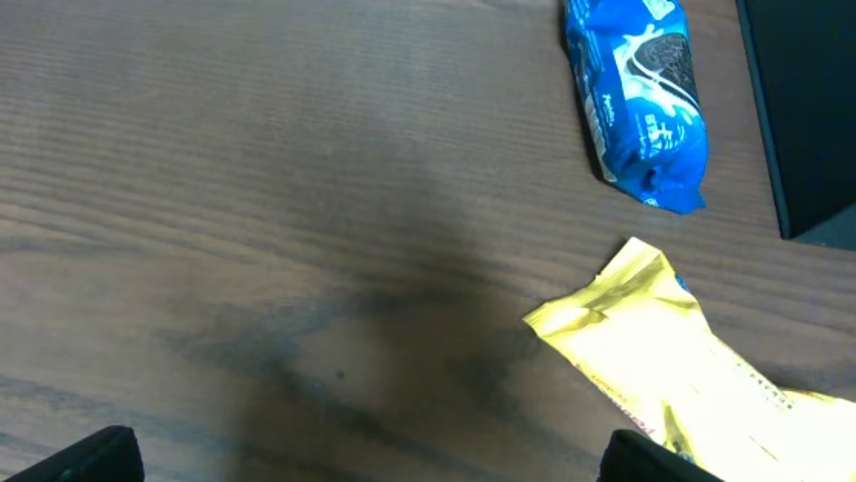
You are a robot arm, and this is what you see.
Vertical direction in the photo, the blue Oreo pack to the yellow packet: down.
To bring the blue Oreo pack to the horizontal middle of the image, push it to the left.
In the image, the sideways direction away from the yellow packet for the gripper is left.
